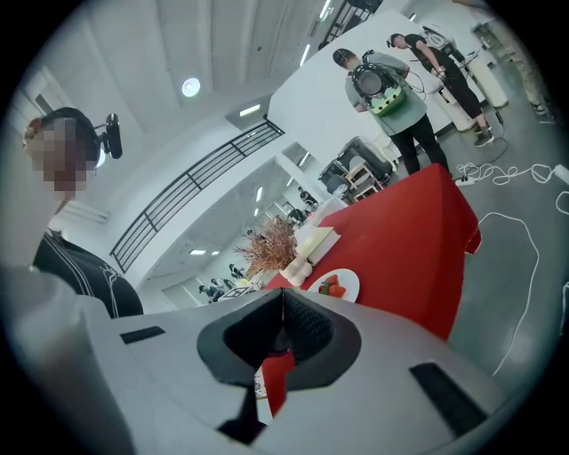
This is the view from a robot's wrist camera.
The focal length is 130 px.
How far does the point at (394, 297) lie from the point of view of this shot in cm? Roughly is fine. Just the number.
16
How far would I have to move to get from the point at (251, 132) to the point at (320, 107) in a straight line in cm? Roughly is fine. Just the number.
223
Is the point at (377, 157) in front of the point at (394, 276), as seen from the camera?
Nope
which one closer to camera, the point at (409, 231) or the point at (303, 175)?
point at (409, 231)
Which is the more distant of the point at (251, 132) and the point at (320, 107)?
point at (251, 132)
